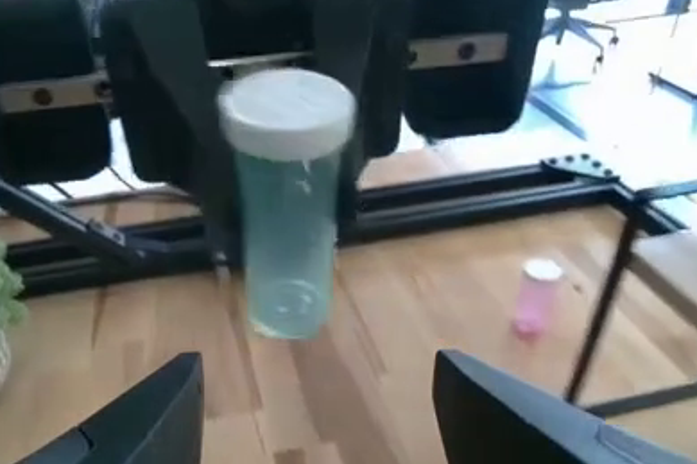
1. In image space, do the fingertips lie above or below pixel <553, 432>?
above
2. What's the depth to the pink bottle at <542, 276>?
about 43.0cm
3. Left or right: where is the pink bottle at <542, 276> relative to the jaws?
right
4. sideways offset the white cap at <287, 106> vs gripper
left by 0.8cm
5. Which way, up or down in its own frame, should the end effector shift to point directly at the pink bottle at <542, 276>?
down
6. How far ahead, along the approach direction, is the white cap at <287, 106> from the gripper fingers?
about 1.9cm
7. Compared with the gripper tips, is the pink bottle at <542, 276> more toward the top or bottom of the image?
top
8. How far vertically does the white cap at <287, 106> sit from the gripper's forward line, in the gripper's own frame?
up by 4.7cm
